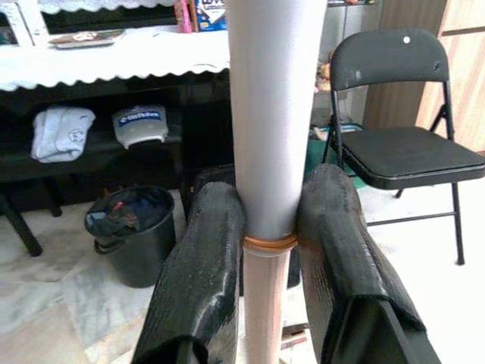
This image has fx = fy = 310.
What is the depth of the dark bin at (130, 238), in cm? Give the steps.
Physical size: about 35.5 cm
Edges: (128, 188), (132, 287)
Size in pixels = sqrt((132 - 128)^2 + (287 - 188)^2) = 99 px
Distance = focal length * physical size / size in pixels = 310 * 35.5 / 99 = 111.2 cm
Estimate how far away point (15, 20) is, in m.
1.010
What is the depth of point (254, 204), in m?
0.092
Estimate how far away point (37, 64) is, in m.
0.979
